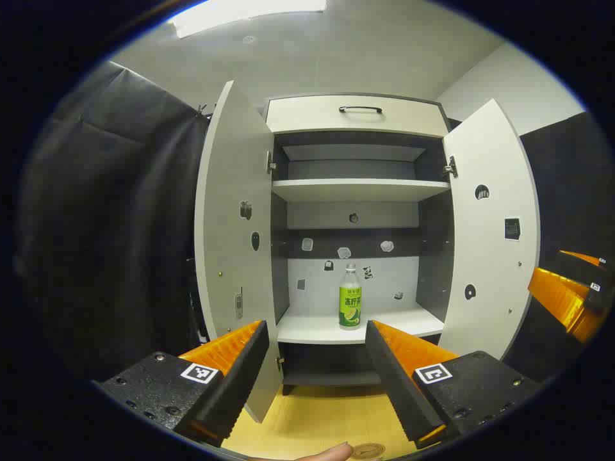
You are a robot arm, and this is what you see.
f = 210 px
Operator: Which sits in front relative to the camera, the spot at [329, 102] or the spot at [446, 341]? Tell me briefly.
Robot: Closer: the spot at [446, 341]
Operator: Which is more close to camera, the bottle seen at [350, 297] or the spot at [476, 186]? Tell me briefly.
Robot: Looks like the spot at [476, 186].
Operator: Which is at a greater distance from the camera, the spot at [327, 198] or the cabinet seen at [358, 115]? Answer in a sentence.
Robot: I'd go with the spot at [327, 198].
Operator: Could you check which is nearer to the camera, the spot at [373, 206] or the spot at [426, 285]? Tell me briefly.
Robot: Should be the spot at [426, 285].
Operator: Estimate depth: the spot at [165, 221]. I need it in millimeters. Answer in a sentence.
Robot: The depth is 638 millimeters.
